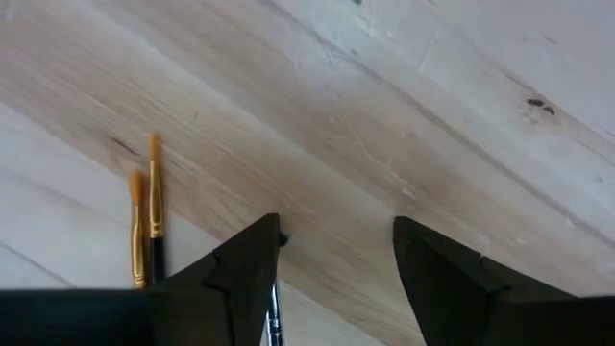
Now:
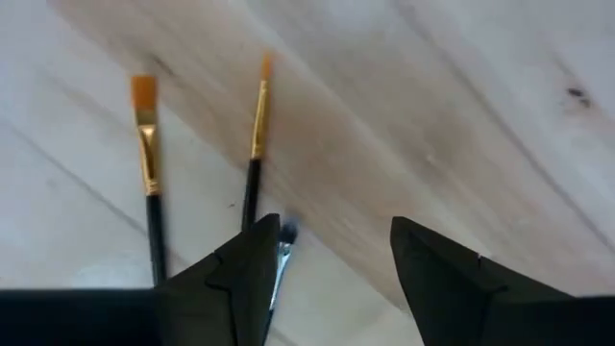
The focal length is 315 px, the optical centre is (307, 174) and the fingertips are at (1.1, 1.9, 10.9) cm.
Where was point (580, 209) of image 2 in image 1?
[577, 216]
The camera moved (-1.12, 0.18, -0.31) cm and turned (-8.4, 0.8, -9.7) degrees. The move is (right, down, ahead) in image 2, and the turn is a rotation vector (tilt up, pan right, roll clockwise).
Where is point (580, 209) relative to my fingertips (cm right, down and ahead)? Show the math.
In image 1: (577, 216)
Lens distortion: small
Without the rotation = (577, 216) rotated by (8.4, -0.8, 9.7) degrees = (558, 213)
Parallax in x = 558 − 580 = -22 px
Pixels from centre = 558 − 307 = 251 px
Depth = (focal length × move right − pixels from centre × move ahead) / parallax = (315 × (-1.12) − 251 × (-0.31)) / (-22) = (-352.8 − (-77.81)) / (-22) = -274.99 / (-22) = 12.5 cm
Right of the camera ≈ 11.0 cm
Down from the camera ≈ 1.4 cm
From the fingertips = (right, down, depth) − fingertips = (11.0, 1.4, 12.5) − (1.1, 1.9, 10.9) = (9.9, -0.5, 1.6) cm
Between the fingers? no
